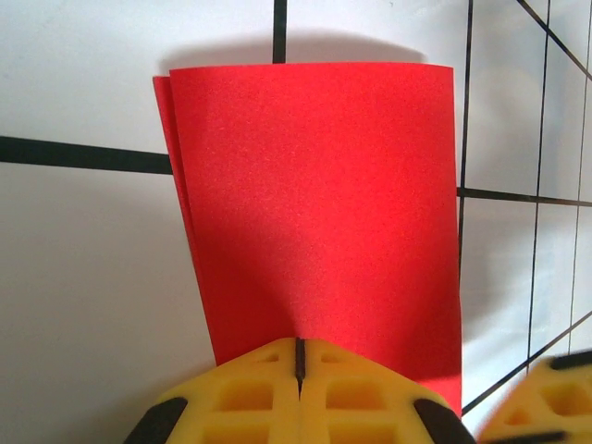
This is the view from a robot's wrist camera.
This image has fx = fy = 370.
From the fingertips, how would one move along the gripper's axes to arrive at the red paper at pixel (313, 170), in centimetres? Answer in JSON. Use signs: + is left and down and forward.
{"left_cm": -0.3, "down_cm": -4.4, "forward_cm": 1.8}
